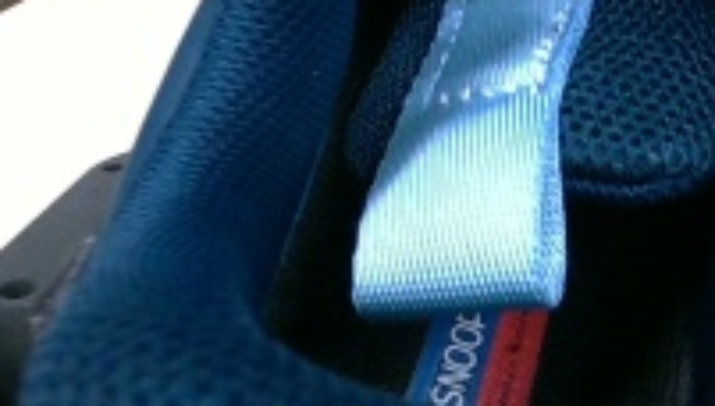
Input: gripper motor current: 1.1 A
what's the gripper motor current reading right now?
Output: the gripper motor current is 1.1 A.
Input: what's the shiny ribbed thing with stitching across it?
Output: a fabric pull loop
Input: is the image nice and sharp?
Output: no, it's pretty soft and blurry, with a blown-out white area in the top left.
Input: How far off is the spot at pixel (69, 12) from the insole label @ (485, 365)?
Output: roughly 13.8 centimetres
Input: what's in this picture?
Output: it's a blurry close-up of blue mesh fabric with a light blue loop of ribbed webbing and a small printed label below it.
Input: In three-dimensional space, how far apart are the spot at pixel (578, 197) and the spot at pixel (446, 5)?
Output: roughly 2.5 centimetres
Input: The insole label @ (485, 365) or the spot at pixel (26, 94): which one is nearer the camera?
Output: the insole label @ (485, 365)
